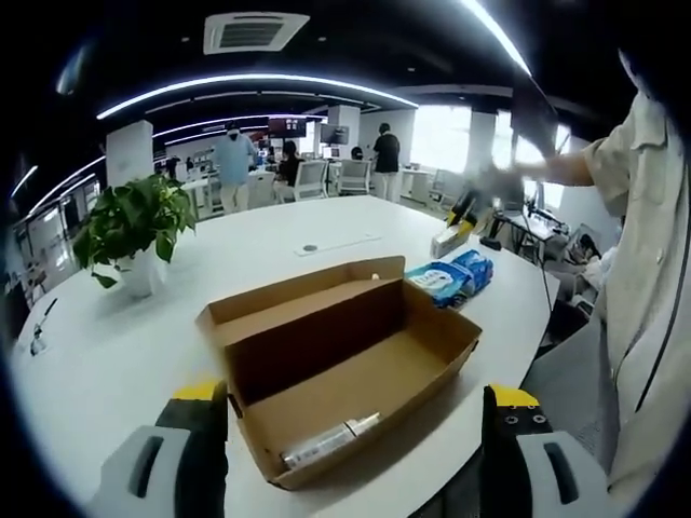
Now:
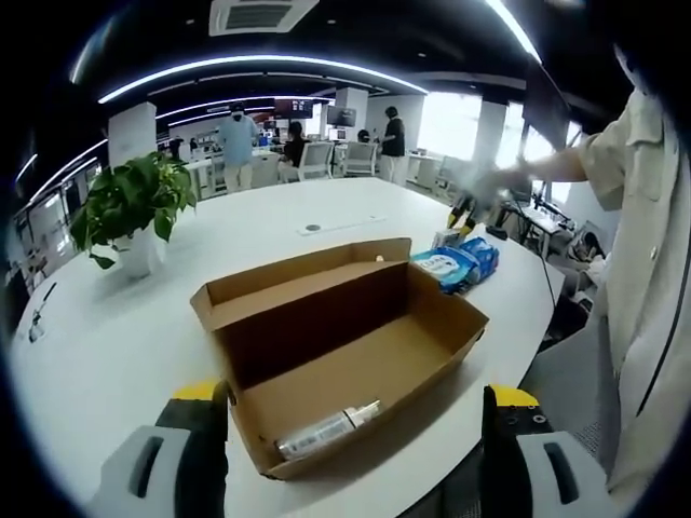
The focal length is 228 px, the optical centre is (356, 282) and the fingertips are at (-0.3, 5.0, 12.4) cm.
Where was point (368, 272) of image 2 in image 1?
[365, 290]
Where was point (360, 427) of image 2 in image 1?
[360, 436]
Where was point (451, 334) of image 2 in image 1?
[446, 346]
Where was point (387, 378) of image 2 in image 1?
[385, 390]
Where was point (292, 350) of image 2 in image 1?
[293, 367]
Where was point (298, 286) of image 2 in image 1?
[298, 305]
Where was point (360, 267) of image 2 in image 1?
[356, 285]
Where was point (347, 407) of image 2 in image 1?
[348, 419]
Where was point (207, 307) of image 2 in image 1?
[211, 326]
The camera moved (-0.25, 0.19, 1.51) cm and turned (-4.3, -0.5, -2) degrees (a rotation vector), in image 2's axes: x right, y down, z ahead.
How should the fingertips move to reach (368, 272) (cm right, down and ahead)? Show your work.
Match in image 1: (365, 290)
Lens distortion: small
With the camera's turn undone = (365, 290) rotated by (4.3, 0.5, 2) degrees = (367, 273)
Shift in x = 367 - 368 = -1 px, too small to triangulate
Estimated depth ≈ 30.6 cm
Right of the camera = (x - centre x) * depth / focal length = (368 - 356) * 30.6 / 228 = 1.6 cm
Down from the camera = (y - centre y) * depth / focal length = (272 - 282) * 30.6 / 228 = -1.3 cm
From the fingertips = (right, down, depth) - fingertips = (1.6, -1.3, 30.6) - (-0.3, 5.0, 12.4) = (1.9, -6.3, 18.2) cm
If I closed now, would that point be between the fingertips? no
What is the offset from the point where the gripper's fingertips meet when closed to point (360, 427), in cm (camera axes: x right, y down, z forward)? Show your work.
Match in image 1: (360, 436)
Lens distortion: too large to triangulate
Estimated depth ≈ 15.3 cm
Right of the camera ≈ 0.3 cm
Down from the camera ≈ 11.5 cm
From the fingertips = (right, down, depth) - fingertips = (0.3, 11.5, 15.3) - (-0.3, 5.0, 12.4) = (0.6, 6.5, 2.9) cm
If I closed now, would that point be between the fingertips? no
